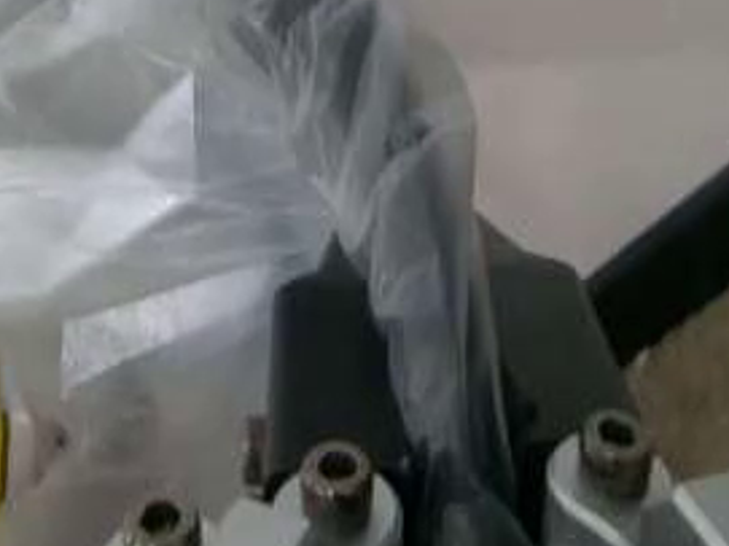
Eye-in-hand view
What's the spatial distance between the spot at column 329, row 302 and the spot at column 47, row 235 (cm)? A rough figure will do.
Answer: My estimate is 6 centimeters.
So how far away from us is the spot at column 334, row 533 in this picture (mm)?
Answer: Estimated at 91 millimeters.
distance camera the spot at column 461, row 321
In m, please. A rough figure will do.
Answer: Depth: 0.11 meters.
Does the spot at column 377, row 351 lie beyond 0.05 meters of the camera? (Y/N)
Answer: Y
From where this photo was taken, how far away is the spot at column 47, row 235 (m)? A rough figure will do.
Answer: Depth: 0.14 meters.
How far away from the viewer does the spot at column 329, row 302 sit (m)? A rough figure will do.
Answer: About 0.12 meters from the camera.
